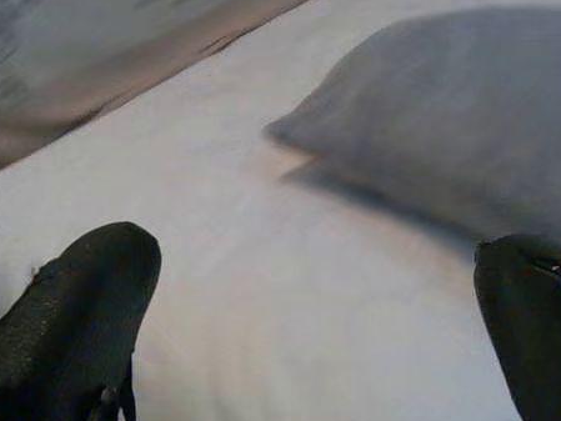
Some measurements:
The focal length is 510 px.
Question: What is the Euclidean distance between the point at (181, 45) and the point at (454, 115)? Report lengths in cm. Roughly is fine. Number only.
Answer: 69

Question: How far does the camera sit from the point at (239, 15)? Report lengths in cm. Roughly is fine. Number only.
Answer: 99

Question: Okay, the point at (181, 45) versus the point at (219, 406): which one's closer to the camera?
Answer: point at (219, 406)

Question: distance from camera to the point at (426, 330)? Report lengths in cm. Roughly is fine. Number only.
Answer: 33

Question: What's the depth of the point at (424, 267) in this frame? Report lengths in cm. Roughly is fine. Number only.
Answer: 38

